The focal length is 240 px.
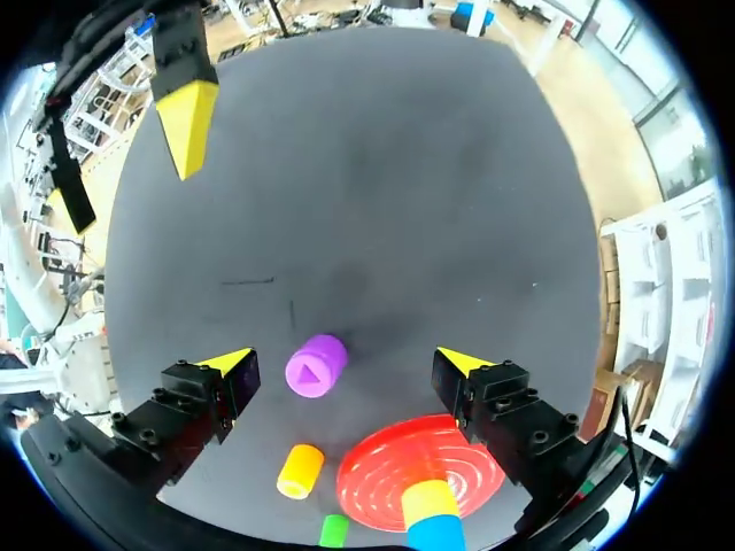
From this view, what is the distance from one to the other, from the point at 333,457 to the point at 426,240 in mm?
216

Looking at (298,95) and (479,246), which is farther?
(298,95)

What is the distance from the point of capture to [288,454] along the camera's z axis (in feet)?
0.60

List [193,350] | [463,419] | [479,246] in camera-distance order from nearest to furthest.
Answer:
[463,419]
[479,246]
[193,350]

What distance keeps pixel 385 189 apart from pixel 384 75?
14.7cm

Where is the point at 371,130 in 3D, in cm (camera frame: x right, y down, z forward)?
(1.6, -12.7, 19.9)

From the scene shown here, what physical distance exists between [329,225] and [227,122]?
190mm

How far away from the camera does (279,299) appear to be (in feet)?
0.64

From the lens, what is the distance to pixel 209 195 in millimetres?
214

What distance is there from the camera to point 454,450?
0.14 metres

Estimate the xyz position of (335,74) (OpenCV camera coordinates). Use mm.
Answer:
(-20, -220, 210)

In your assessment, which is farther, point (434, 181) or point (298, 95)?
point (298, 95)

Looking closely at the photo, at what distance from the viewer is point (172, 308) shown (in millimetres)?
210

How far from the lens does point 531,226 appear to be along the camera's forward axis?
0.17 metres

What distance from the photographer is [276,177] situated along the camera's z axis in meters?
0.21

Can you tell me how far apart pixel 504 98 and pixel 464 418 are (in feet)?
0.99

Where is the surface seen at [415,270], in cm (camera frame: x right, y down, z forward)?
(4.8, 0.2, 18.5)

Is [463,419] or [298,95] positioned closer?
[463,419]

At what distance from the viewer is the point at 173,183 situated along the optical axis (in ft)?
0.73

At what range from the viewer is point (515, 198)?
178mm

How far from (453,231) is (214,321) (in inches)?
9.05

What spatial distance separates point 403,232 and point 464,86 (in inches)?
7.52

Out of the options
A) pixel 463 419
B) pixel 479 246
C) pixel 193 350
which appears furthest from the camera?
pixel 193 350
